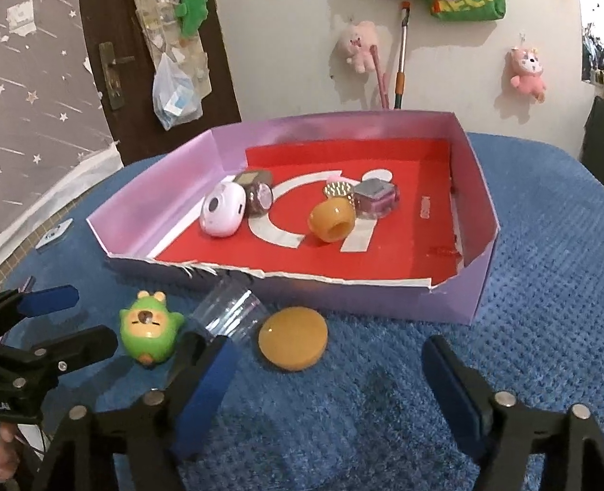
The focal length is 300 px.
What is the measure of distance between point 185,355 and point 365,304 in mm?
109

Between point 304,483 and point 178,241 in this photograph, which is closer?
point 304,483

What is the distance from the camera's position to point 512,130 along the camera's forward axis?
1.032 m

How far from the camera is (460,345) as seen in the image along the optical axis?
5.36 inches

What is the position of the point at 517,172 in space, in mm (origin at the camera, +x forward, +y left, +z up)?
(272, -251, 91)

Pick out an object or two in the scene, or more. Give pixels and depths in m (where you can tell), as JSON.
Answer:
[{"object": "small purple cube", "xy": [374, 199], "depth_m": 0.232}, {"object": "clear plastic cup", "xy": [230, 312]}, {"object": "orange cup", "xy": [331, 221], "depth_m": 0.212}, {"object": "box wall", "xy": [374, 300], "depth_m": 0.149}, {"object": "orange disc", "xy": [292, 336], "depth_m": 0.149}]

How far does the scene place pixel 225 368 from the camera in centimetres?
9.7

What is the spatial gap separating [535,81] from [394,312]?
1313mm

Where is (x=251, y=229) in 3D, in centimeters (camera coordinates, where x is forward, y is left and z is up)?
(26.8, 4.7, 1.5)

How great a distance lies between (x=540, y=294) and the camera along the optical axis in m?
0.143

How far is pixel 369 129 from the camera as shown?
0.305 meters

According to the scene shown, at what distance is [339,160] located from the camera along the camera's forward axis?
336mm

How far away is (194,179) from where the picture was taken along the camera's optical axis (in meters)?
0.360

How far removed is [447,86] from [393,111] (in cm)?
108.2

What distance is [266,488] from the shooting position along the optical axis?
10.0 centimetres

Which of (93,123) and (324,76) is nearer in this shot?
(93,123)

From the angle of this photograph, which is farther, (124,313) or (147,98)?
(147,98)

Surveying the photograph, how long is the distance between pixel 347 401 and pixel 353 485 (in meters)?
0.044
